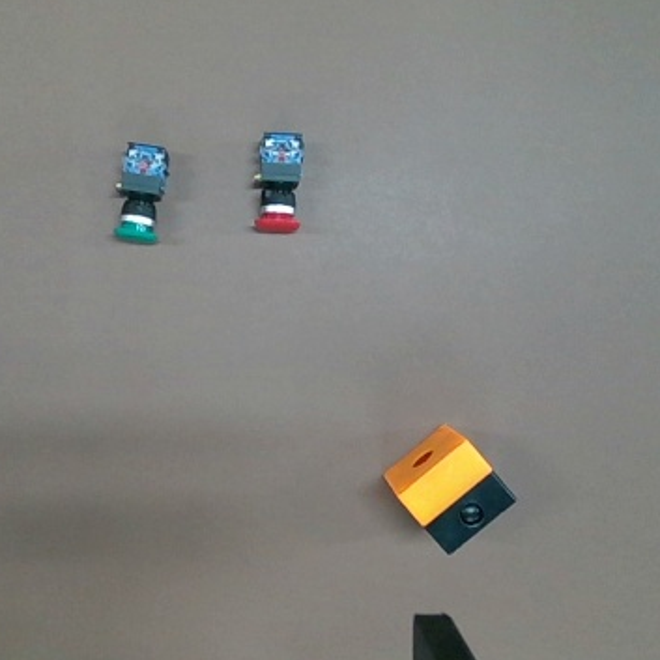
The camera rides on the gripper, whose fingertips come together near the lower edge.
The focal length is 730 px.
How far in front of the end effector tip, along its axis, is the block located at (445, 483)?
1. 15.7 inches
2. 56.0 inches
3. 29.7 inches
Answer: 1
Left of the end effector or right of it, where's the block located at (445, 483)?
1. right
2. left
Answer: 1
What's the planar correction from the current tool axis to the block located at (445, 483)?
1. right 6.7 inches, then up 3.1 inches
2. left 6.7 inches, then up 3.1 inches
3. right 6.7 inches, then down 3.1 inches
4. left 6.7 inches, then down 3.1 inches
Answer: 3
